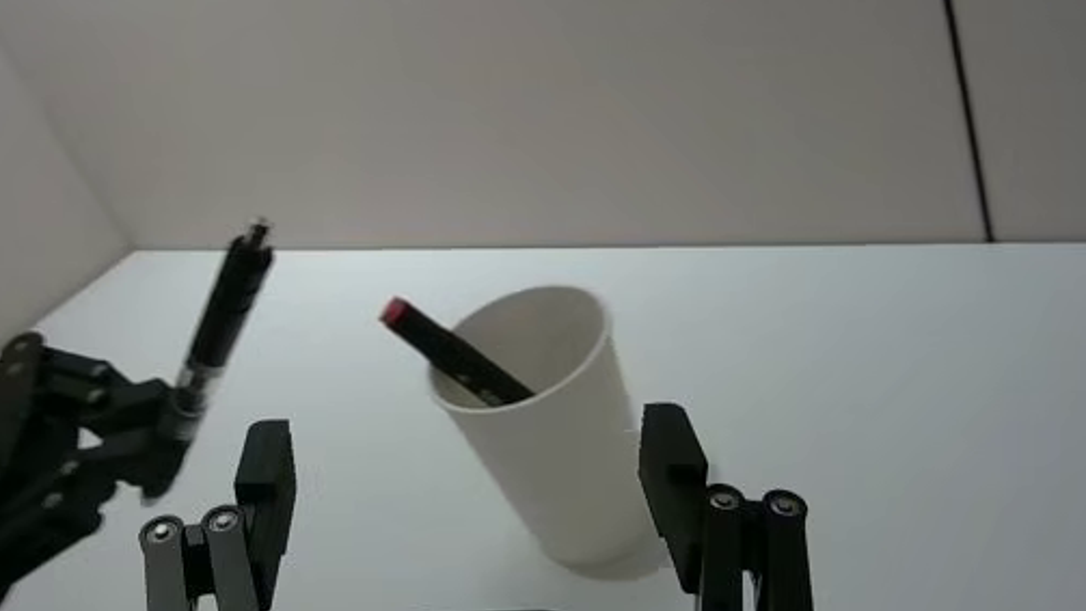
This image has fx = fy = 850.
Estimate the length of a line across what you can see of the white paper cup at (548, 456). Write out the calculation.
Actual span ~ 13.1 cm
Endpoints: (503, 296), (579, 564)
Apparent span = sqrt((579 - 503)**2 + (564 - 296)**2) = 279 px
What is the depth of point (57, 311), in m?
1.009
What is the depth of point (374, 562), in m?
0.485
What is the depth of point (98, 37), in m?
0.876
